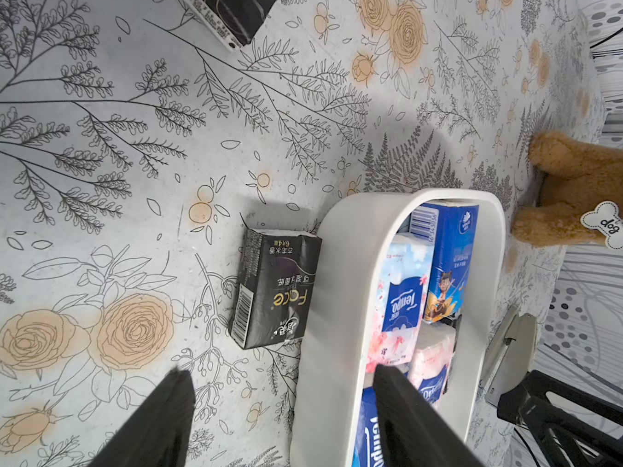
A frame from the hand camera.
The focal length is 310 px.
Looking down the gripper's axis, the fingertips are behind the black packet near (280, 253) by 0.082 metres.
